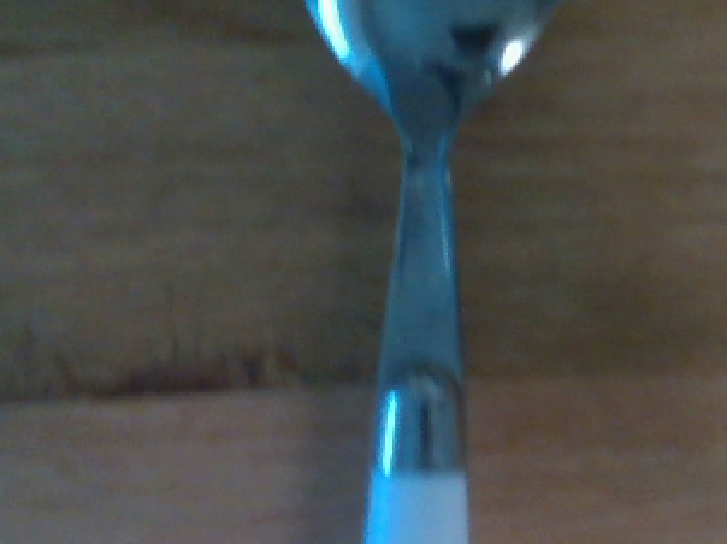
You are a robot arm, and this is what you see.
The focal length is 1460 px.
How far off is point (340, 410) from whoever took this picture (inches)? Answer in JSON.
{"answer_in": 8.4}
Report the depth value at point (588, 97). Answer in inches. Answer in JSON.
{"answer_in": 8.2}
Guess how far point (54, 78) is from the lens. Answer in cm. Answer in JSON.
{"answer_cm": 22.2}
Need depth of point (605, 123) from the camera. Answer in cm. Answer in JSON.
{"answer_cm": 20.9}
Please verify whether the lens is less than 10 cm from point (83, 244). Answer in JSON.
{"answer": false}
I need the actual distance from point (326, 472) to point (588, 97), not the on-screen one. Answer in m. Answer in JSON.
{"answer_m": 0.067}
